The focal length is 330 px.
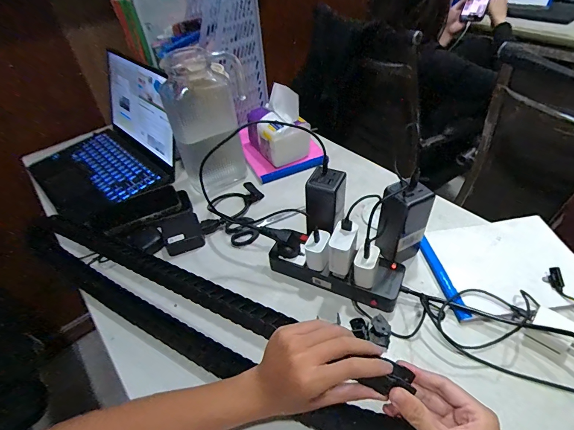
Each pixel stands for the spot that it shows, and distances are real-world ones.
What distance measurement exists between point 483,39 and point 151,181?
1.211m

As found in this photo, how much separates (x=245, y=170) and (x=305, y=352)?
50.1cm

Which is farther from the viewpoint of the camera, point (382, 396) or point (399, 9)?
point (399, 9)

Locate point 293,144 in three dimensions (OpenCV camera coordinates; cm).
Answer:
(1.5, -15.5, 73.5)

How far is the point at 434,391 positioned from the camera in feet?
1.043

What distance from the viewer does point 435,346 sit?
0.437m

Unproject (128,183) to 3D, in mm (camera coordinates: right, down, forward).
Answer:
(-351, -71, 742)

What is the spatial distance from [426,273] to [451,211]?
0.169m

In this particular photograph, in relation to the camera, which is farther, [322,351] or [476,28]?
[476,28]

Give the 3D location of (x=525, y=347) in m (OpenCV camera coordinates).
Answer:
(0.305, 0.170, 0.427)

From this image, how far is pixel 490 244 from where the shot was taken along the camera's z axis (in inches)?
21.40

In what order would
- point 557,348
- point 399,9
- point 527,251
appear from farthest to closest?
point 399,9 → point 527,251 → point 557,348

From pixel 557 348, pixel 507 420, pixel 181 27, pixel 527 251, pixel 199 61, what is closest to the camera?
pixel 507 420

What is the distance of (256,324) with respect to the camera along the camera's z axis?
37.8cm

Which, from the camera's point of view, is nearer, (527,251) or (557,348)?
(557,348)

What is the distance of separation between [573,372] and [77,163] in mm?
1003

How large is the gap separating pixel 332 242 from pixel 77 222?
48.4cm

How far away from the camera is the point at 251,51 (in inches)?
31.45

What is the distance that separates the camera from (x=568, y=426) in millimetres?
362

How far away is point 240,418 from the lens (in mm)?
342

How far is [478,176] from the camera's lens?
930mm

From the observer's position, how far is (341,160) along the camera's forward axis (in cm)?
76.7

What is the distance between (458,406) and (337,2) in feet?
4.796
